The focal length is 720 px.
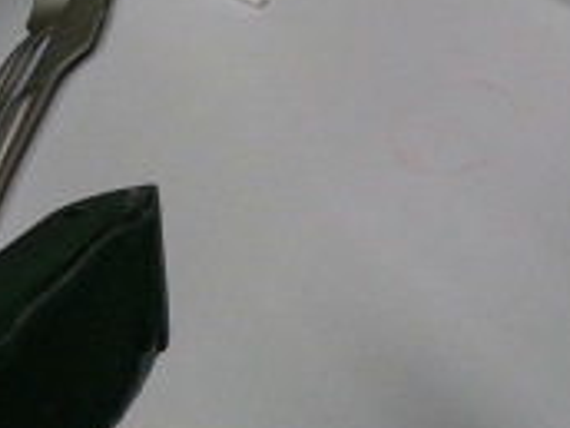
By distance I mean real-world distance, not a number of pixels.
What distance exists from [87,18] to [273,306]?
0.614 feet

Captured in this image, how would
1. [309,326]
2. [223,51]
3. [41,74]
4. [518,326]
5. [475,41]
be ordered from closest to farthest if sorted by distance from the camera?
1. [518,326]
2. [309,326]
3. [475,41]
4. [223,51]
5. [41,74]

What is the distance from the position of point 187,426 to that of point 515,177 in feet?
0.348

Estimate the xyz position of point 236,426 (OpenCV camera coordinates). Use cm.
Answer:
(-1.0, 5.0, 18.1)

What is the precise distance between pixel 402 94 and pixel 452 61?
0.021 meters

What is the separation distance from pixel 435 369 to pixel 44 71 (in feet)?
0.697

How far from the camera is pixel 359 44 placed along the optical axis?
0.255m

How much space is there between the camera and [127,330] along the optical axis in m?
0.082

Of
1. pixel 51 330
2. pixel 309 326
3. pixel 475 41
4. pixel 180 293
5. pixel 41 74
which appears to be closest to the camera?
pixel 51 330

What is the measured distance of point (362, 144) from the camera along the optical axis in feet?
0.733

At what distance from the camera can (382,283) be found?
190 millimetres

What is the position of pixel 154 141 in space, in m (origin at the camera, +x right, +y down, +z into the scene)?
(-0.044, -0.026, 0.262)

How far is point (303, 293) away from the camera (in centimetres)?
19.7

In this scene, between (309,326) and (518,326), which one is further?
(309,326)

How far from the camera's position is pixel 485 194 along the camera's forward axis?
0.195m

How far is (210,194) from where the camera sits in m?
0.235

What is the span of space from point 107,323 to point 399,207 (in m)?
0.135

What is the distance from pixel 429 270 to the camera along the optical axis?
187 millimetres

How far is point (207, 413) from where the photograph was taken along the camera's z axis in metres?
0.187

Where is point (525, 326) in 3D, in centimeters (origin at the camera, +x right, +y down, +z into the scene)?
(5.7, 2.7, 16.7)

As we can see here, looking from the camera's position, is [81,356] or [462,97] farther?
[462,97]

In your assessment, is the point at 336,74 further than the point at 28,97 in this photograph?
No
